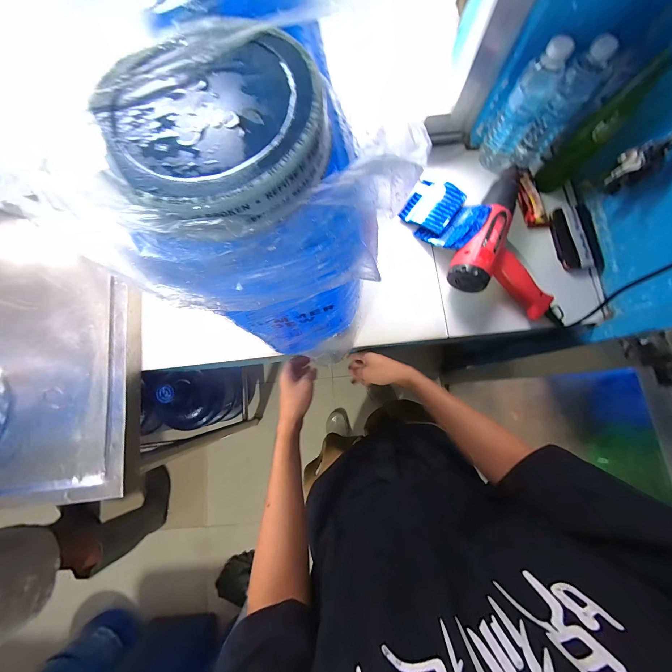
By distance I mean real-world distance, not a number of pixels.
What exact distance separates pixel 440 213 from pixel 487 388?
1048mm

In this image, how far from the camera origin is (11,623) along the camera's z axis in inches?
26.82

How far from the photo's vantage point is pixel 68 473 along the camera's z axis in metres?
0.479

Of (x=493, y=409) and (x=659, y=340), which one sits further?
(x=493, y=409)

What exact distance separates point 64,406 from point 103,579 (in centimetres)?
128.0

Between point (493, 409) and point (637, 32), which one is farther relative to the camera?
point (493, 409)

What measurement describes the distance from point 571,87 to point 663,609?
655mm

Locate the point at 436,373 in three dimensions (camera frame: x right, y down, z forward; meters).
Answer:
(0.471, 0.175, 1.353)

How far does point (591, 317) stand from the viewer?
1.766 feet

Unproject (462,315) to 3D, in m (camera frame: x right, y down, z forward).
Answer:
(0.243, -0.040, 0.554)

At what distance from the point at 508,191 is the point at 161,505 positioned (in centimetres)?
160.4

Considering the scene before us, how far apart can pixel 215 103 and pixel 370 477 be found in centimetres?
46.3

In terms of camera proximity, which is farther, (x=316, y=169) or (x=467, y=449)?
(x=467, y=449)

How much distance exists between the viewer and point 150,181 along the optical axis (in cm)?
13.3

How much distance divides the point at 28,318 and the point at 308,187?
0.666 meters

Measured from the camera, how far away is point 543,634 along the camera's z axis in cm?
16.7

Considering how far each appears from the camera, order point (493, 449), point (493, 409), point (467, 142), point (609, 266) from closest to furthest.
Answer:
1. point (493, 449)
2. point (609, 266)
3. point (467, 142)
4. point (493, 409)

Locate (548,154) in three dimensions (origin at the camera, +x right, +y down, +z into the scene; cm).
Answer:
(44.8, -38.4, 60.6)

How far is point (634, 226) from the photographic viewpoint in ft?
1.605

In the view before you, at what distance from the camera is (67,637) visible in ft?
3.678

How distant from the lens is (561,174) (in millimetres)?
560

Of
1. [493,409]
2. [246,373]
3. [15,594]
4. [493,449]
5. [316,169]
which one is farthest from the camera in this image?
[493,409]

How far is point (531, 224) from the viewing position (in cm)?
57.2
